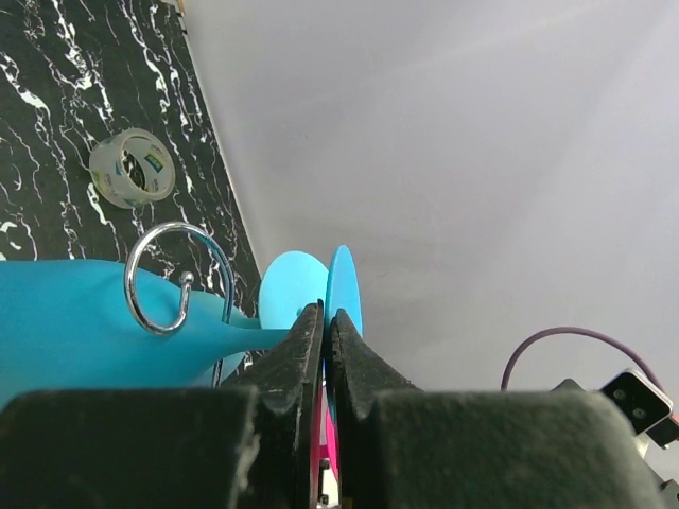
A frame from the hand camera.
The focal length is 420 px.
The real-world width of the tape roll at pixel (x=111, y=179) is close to 10.3cm.
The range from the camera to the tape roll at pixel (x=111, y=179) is 50.0cm.
